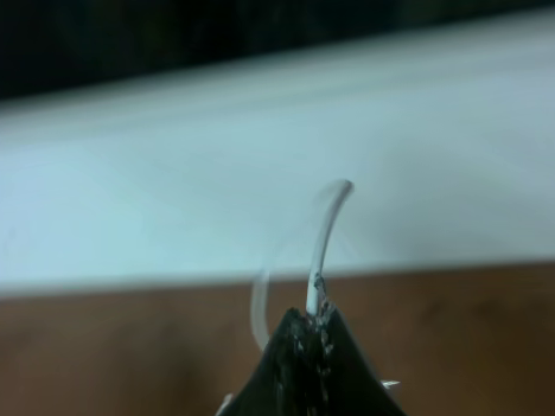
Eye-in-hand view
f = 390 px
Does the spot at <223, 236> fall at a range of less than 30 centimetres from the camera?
nope
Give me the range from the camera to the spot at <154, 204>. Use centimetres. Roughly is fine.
Close to 61 centimetres.
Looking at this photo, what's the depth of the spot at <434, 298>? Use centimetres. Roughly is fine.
About 59 centimetres from the camera.
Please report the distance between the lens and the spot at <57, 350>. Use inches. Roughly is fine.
The depth is 28 inches.
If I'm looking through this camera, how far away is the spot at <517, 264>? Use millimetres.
Looks like 588 millimetres.
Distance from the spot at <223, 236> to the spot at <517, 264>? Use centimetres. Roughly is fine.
Looks like 48 centimetres.
